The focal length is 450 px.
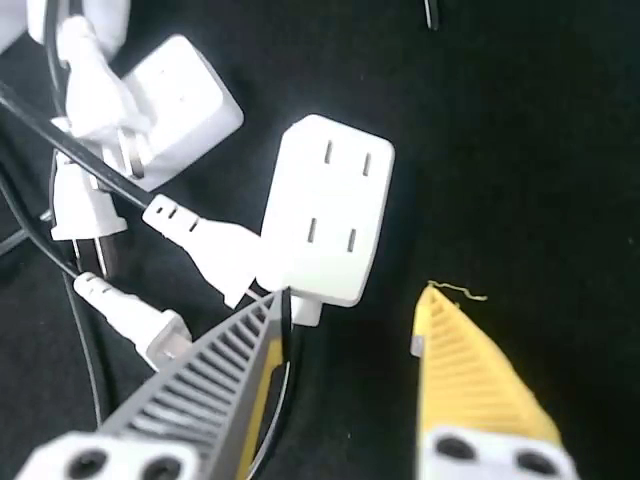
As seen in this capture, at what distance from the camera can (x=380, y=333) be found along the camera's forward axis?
14.0 cm

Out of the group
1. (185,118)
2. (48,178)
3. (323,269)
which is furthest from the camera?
(48,178)

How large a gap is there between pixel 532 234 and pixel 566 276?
15mm

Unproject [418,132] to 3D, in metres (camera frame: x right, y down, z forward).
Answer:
(0.036, -0.033, 0.149)

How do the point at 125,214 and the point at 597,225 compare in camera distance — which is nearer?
the point at 597,225

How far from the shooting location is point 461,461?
2.85 inches

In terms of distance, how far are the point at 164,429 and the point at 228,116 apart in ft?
0.33

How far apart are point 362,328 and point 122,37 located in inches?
5.14

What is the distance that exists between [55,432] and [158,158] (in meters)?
0.10

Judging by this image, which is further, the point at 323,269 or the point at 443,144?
the point at 443,144

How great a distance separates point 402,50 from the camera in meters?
0.15

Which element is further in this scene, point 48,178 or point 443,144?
point 48,178

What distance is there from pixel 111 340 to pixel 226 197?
0.06 metres

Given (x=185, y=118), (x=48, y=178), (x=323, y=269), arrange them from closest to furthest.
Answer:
(x=323, y=269) < (x=185, y=118) < (x=48, y=178)

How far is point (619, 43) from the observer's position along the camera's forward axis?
0.472 ft

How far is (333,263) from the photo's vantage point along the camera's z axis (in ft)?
0.40

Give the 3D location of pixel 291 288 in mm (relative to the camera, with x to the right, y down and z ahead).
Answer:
(-5, 15, 122)

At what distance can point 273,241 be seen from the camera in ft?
0.42

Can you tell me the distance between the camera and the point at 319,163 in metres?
0.12

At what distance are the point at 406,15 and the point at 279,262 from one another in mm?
98

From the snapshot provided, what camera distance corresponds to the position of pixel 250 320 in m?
0.11

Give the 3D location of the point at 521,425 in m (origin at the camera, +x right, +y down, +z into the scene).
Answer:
(0.037, 0.034, 0.080)

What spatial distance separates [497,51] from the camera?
15.0cm
